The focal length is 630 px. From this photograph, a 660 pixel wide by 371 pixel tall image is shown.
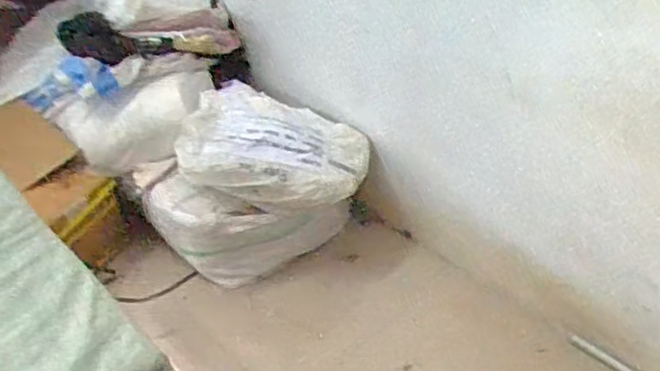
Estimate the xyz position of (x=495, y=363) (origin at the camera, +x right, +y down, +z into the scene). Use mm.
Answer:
(340, 368, 1299)

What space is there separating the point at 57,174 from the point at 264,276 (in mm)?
488

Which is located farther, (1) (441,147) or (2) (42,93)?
(1) (441,147)

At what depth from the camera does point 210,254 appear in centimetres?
136.2

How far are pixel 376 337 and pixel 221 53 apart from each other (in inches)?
27.82

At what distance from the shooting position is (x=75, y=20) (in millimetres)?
1263

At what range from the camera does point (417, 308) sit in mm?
1425

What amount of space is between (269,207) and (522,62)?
1.867 ft

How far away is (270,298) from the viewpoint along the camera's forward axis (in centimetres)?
141.7

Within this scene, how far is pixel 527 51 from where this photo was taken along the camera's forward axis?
1.118 m

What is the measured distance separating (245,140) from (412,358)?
570mm

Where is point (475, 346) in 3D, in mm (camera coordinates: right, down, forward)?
(310, 343, 1340)

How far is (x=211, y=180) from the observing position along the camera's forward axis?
51.08 inches

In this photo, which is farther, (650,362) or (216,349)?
(216,349)

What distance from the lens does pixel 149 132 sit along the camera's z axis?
50.06 inches

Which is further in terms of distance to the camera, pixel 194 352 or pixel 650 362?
pixel 194 352

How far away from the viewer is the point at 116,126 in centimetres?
126.1

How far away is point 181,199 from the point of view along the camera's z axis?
51.34 inches

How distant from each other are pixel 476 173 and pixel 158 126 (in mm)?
690

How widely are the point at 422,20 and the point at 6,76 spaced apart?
2.684 ft

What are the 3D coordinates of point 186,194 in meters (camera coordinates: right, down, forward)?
(-0.299, 0.019, 1.307)
